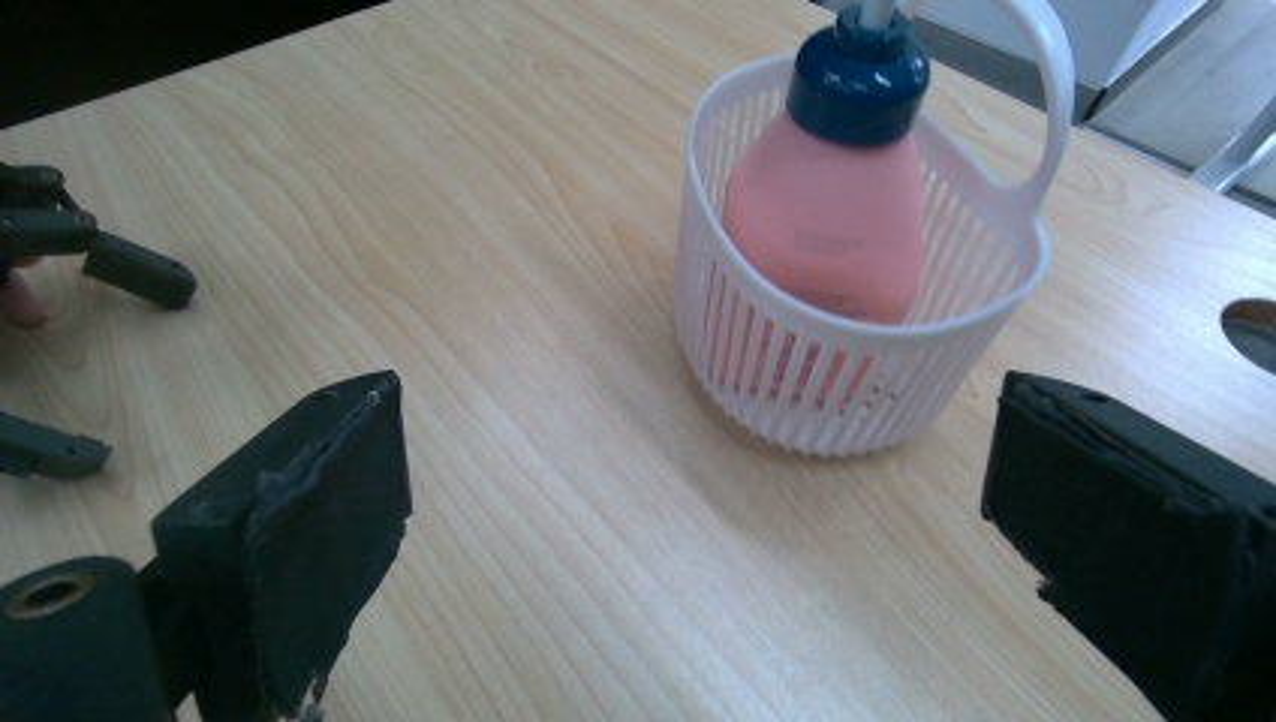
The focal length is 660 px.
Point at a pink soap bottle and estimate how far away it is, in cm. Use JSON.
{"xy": [823, 212], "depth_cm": 19.4}
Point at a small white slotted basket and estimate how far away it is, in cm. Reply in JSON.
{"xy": [835, 383], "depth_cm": 20.2}
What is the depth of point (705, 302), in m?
0.222
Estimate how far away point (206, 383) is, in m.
0.277
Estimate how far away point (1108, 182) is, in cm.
35.7
